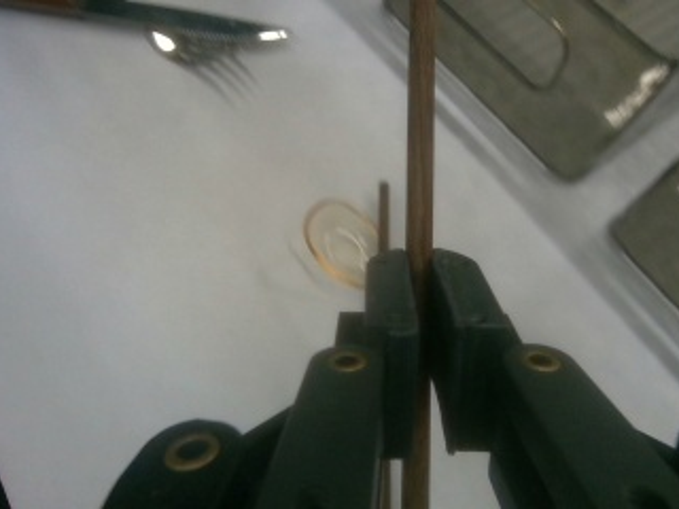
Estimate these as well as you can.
- Who is nearer to the camera, the metal fork at (x=206, y=49) or the point at (x=149, y=404)?
- Should be the point at (x=149, y=404).
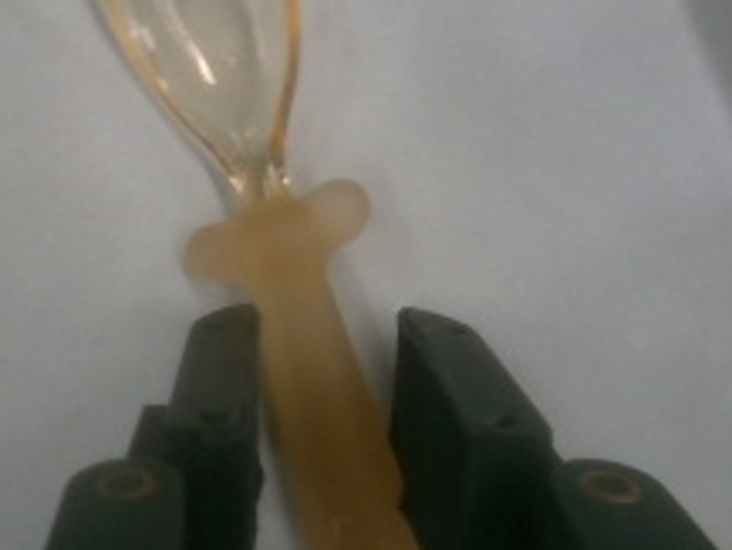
- Who is nearer to the camera, the point at (x=656, y=197) or the point at (x=180, y=521)?
- Should be the point at (x=180, y=521).
